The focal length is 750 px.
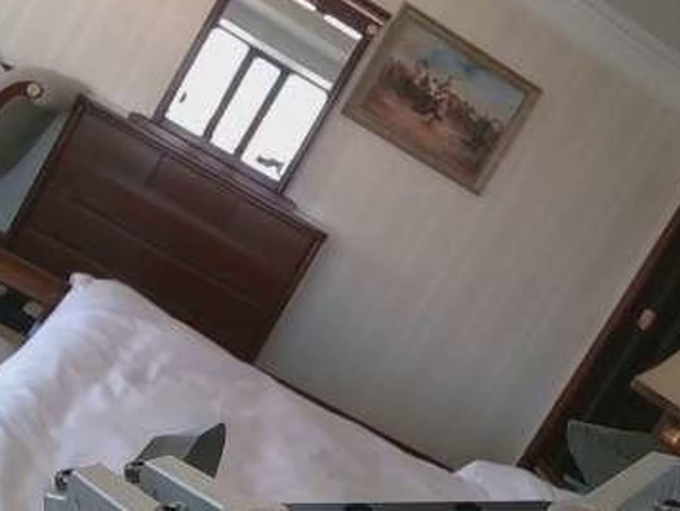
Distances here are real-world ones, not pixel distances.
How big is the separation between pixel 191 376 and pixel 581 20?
2.939m

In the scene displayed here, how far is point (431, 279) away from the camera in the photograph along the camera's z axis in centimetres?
372.7

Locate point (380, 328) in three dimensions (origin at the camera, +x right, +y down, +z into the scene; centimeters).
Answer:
(20.2, 36.7, 373.8)

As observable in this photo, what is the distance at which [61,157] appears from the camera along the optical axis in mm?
3034

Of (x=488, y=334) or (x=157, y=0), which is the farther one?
(x=488, y=334)

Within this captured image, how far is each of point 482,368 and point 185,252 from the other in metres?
1.641

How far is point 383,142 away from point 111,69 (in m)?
1.296

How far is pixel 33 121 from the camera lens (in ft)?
10.083

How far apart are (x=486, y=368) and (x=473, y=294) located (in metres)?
0.398

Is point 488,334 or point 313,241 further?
point 488,334

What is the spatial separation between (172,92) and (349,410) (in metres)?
1.759

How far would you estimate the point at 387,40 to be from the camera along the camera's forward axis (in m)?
3.536

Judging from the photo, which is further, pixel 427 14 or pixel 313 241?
pixel 427 14

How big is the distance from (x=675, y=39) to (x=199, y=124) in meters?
2.275

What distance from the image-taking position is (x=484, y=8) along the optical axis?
3562 millimetres

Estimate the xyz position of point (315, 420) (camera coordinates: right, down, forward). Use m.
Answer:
(-0.052, 0.355, 1.611)

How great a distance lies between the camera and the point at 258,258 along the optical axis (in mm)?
3181

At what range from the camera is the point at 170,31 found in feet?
11.304

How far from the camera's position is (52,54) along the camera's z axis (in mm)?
3411

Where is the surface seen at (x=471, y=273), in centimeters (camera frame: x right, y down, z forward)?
(66.0, 9.2, 374.4)

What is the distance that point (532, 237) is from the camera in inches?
147.49
